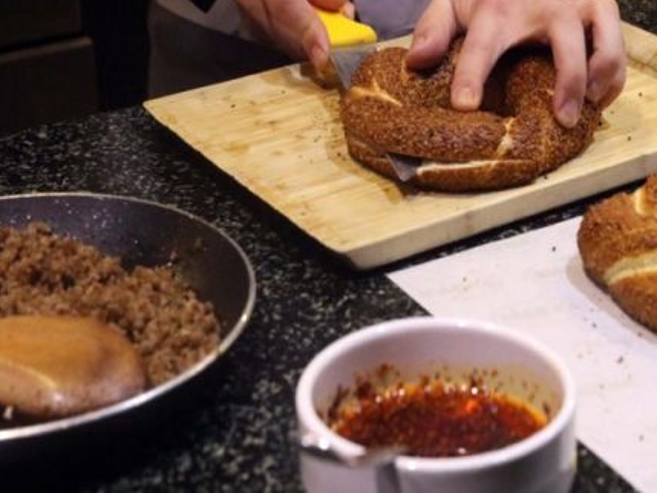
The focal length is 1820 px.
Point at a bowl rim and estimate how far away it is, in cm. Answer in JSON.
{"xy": [457, 461], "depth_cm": 74.0}
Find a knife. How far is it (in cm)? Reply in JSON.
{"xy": [349, 60], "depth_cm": 110.3}
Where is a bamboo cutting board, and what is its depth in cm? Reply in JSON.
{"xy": [406, 218], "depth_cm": 96.8}
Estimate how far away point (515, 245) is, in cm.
96.6
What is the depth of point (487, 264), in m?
0.949
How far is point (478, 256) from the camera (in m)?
0.957
